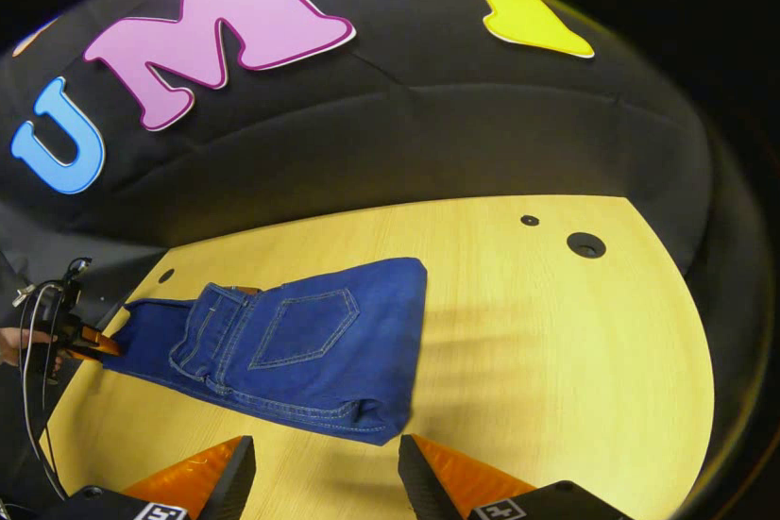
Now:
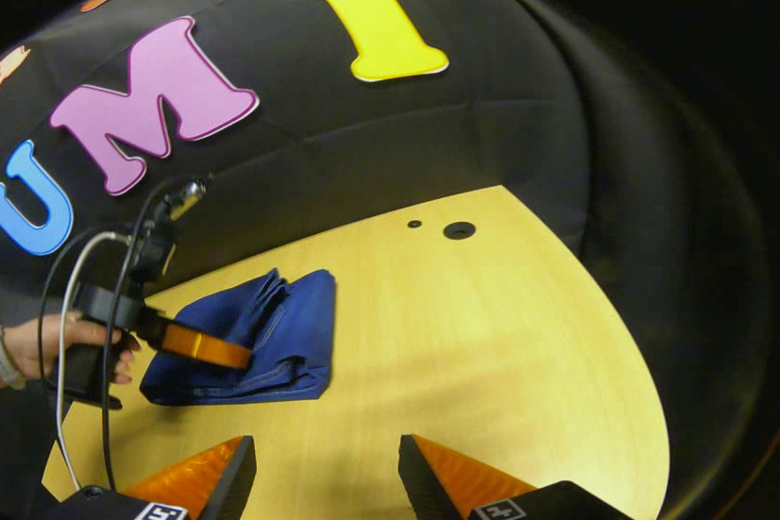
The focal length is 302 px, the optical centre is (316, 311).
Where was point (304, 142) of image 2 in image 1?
[411, 89]
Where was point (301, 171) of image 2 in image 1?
[400, 125]
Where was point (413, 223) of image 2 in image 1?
[527, 218]
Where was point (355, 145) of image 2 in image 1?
[475, 107]
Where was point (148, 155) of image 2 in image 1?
[198, 85]
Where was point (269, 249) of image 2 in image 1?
[339, 212]
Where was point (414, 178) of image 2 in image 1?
[535, 164]
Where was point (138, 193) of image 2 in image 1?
[180, 130]
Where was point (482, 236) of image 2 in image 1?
[608, 257]
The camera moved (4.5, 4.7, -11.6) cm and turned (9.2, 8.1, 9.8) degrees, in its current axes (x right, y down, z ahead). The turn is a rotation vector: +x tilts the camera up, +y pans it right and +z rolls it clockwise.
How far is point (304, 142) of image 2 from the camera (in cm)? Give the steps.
Same point in image 1: (411, 89)
Lens distortion: too large to triangulate
Depth by eye ≈ 43.6 cm
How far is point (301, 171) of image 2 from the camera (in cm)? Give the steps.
Same point in image 1: (400, 125)
Lens distortion: too large to triangulate
Depth by eye ≈ 48.7 cm
